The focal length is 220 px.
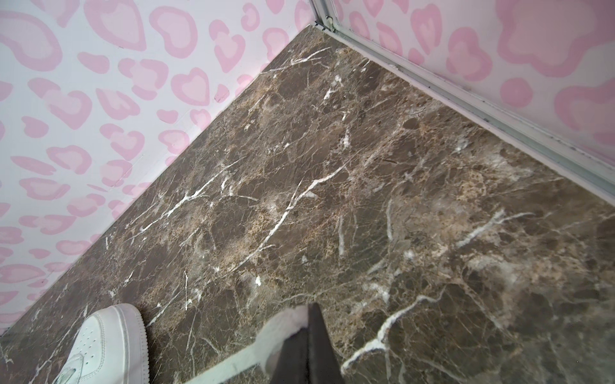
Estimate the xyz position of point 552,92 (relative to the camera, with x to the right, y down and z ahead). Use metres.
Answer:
(0.237, -0.090, 0.207)

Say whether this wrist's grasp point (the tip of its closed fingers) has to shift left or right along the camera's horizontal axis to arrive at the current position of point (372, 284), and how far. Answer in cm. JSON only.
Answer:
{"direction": "right", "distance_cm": 6.5}

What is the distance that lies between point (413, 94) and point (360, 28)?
0.747 ft

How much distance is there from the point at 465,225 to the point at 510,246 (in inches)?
1.30

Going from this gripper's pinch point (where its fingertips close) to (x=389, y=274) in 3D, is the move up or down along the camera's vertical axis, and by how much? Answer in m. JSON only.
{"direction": "down", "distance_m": 0.023}

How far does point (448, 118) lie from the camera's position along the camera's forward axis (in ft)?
0.768

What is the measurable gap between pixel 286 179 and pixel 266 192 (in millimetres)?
35

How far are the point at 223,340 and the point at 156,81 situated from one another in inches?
17.05

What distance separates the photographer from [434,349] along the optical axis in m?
0.174

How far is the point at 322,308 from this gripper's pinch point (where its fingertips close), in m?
0.146

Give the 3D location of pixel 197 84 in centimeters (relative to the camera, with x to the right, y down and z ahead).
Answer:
(-22.3, -20.7, 43.8)

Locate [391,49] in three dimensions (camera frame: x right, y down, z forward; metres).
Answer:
(0.144, -0.229, 0.367)

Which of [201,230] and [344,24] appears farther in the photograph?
[344,24]

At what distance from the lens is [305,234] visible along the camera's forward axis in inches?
10.40

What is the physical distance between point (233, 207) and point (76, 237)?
0.500m

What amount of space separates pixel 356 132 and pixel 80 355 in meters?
0.454

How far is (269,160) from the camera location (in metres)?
0.338

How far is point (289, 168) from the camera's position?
0.314 m

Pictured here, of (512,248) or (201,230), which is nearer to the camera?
(512,248)

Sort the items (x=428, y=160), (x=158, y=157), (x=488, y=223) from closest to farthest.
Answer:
(x=488, y=223) < (x=428, y=160) < (x=158, y=157)

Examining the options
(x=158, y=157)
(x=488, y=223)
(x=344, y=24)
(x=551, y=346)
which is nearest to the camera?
(x=551, y=346)

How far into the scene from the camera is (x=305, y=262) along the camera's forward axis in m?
0.251

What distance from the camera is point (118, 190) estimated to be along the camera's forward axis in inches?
19.81

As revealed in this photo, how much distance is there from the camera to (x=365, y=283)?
0.214m

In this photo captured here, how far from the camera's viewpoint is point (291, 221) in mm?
279

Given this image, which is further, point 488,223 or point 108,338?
point 108,338

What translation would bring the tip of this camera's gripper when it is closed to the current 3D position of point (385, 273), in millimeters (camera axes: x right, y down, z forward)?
(77, 23, 115)
